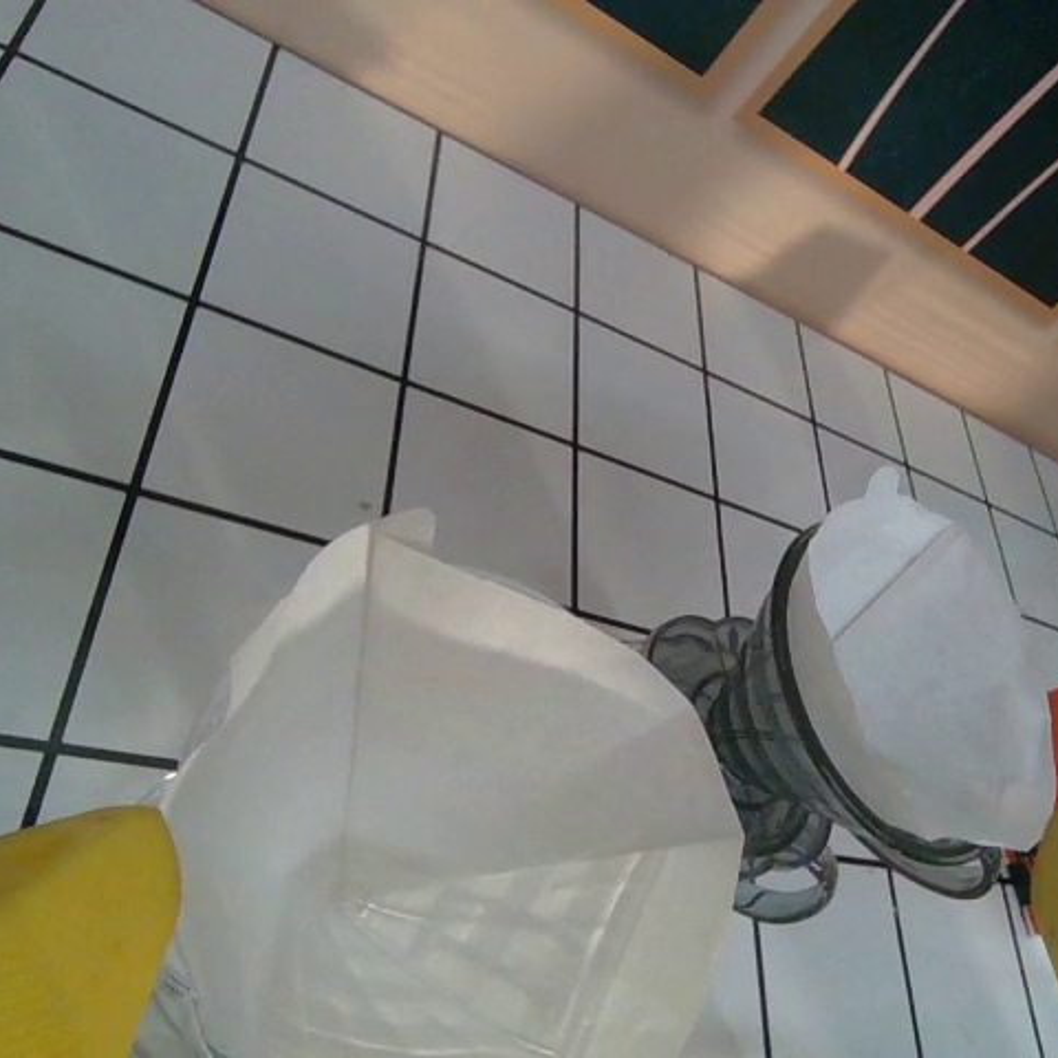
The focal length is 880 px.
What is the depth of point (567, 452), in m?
0.471
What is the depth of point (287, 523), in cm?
36.1
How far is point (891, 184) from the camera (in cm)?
57.5
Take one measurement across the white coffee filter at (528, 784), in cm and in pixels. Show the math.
Actual span ~ 10.5 cm
Opposite edges: (170, 784), (724, 784)
Span in the image = 724 - 170 = 554 px
